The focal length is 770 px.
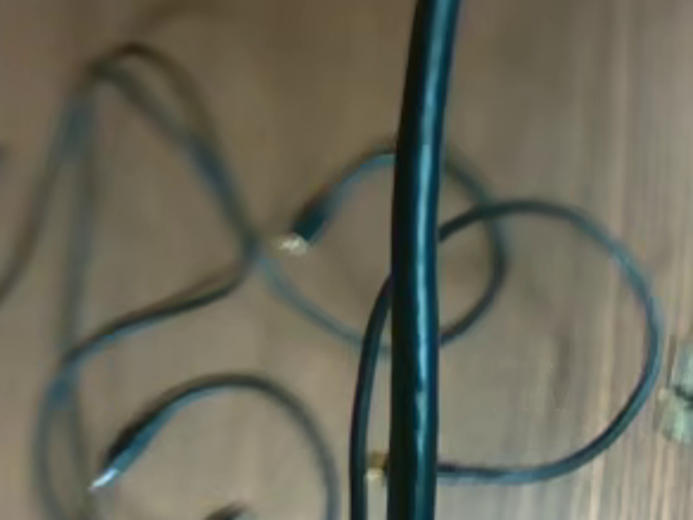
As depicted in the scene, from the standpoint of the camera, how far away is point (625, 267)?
0.354 m

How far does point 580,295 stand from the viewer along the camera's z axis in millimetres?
360

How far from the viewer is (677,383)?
0.344 meters

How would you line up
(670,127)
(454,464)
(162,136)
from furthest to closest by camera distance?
(162,136) → (454,464) → (670,127)

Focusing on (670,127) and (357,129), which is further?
(357,129)

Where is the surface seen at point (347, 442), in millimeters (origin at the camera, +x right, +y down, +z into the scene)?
(2, 95, 396)

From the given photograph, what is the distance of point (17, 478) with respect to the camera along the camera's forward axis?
0.462 m

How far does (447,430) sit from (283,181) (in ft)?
0.507

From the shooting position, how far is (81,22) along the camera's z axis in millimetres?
455

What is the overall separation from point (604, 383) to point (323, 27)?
22.9 centimetres

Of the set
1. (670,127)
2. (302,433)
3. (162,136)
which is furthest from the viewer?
(162,136)

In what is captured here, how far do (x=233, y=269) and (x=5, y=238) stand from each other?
0.484ft

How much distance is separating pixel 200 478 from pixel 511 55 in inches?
10.84

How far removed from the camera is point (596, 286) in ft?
1.174

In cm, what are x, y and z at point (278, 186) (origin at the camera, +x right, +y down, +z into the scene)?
(-3.4, -3.8, 41.3)

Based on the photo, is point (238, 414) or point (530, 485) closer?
point (530, 485)

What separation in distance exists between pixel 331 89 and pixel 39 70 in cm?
17.9

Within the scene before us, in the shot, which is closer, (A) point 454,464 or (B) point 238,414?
(A) point 454,464

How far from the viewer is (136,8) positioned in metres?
0.443

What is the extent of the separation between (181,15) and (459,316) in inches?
8.79

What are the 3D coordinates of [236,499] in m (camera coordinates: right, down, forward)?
(-0.059, 0.130, 0.416)

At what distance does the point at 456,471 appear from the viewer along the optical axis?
37.6cm

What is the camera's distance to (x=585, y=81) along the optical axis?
0.363 m
